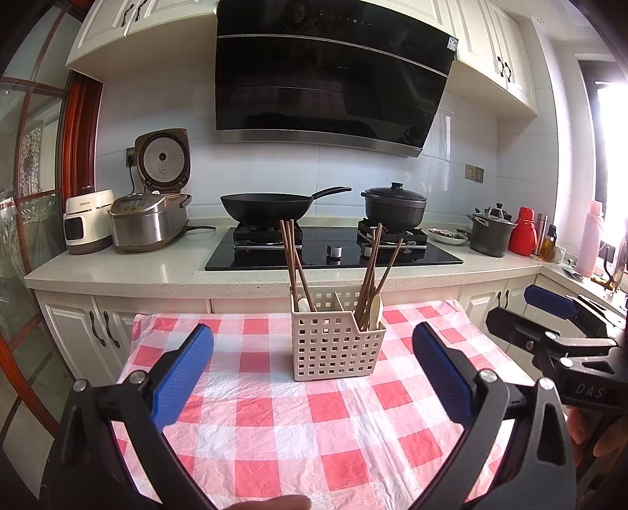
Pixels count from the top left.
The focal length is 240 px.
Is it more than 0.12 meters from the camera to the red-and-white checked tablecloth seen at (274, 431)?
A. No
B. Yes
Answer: B
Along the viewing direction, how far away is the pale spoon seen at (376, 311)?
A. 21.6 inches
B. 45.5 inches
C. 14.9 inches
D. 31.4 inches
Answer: C
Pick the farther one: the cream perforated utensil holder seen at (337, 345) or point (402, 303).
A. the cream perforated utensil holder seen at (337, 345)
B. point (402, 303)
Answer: B
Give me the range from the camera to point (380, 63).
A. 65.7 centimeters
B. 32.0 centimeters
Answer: A
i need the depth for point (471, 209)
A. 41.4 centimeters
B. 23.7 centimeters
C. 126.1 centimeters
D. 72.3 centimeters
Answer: C
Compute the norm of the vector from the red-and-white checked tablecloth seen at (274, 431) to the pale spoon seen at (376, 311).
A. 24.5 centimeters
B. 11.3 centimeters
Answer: A
